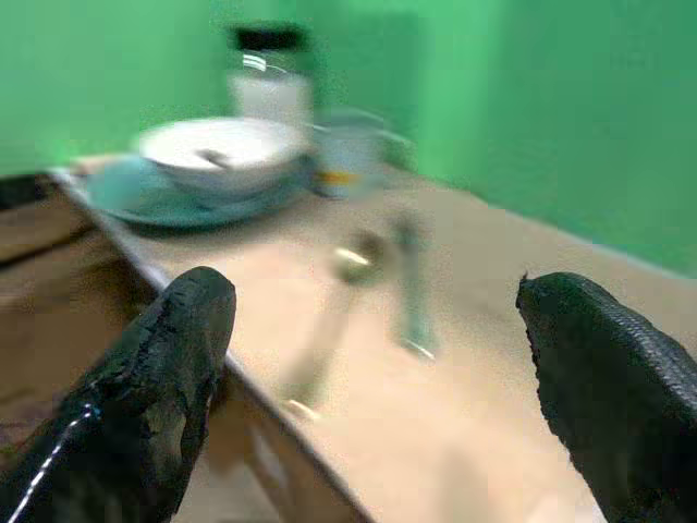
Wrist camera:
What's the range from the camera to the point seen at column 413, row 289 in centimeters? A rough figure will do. Roughly 34 centimeters.
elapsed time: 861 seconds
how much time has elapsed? 861 seconds
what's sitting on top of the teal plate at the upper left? it's a white bowl.
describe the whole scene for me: it's a blurry view of a tan tabletop in front of a bright green backdrop, with some dishes grouped toward the back and a couple of utensils lying nearer the middle. two dark, worn gripper fingers poke in from the left and right sides.
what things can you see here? there's a bowl on a plate, a cup, a jar-like container with a dark top, a spoon and another utensil, plus the two dark gripper fingers.
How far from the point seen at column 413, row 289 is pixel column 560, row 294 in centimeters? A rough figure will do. Roughly 25 centimeters.
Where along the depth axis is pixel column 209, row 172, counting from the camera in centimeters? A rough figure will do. Roughly 38 centimeters.
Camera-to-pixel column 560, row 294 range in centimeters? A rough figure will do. Roughly 9 centimeters.
